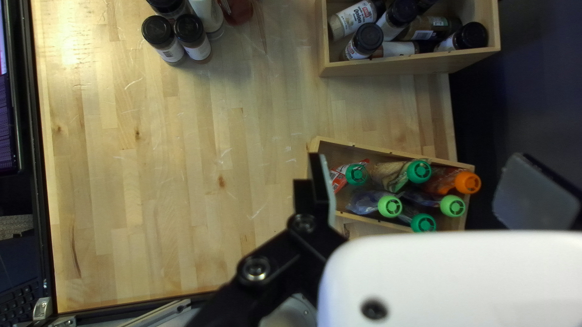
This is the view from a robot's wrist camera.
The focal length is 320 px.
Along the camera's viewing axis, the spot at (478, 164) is 0.778 m out.
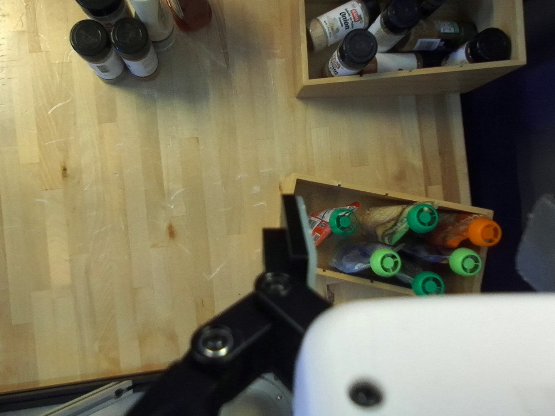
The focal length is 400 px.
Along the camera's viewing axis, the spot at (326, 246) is 0.615 m out.
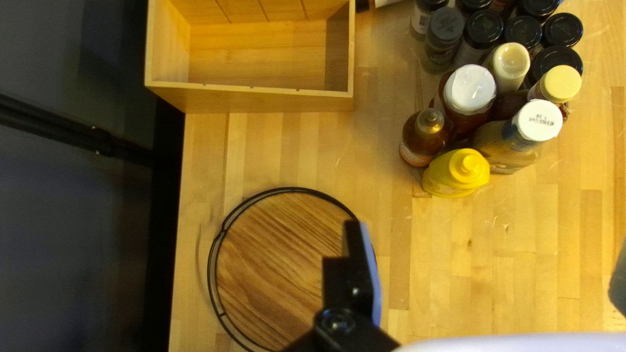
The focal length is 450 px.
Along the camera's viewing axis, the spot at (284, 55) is 0.705 m out.
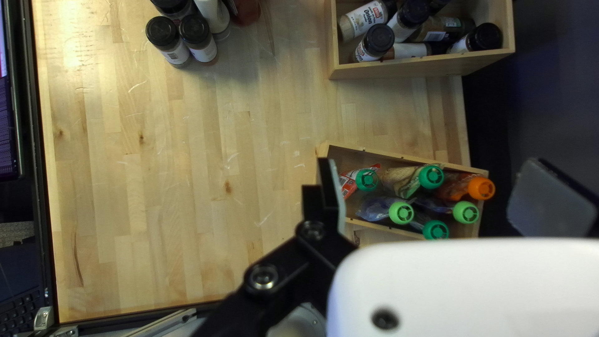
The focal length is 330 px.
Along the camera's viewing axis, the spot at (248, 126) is 0.595 m out.
